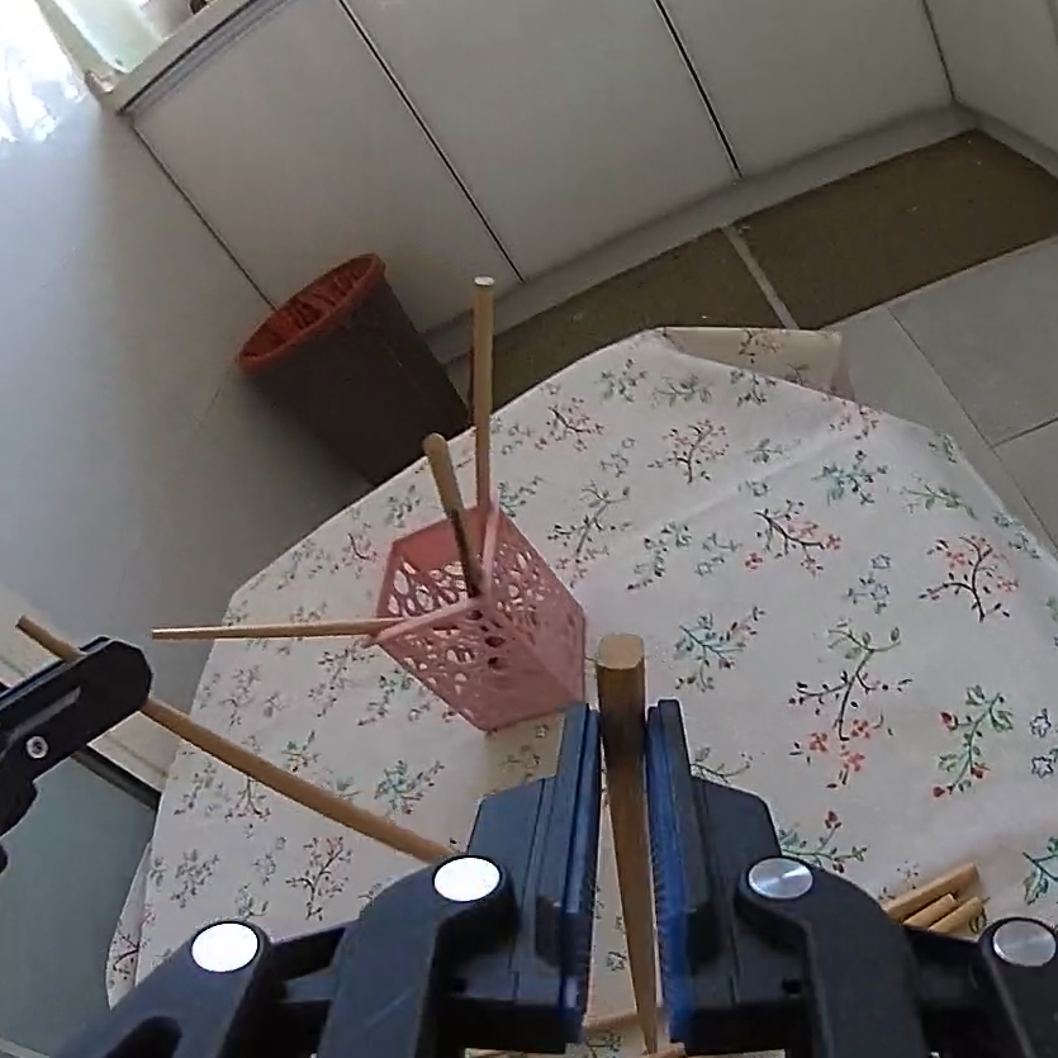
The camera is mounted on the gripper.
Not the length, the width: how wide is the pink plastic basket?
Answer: 12.5 cm.
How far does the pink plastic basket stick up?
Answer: 10.0 cm.
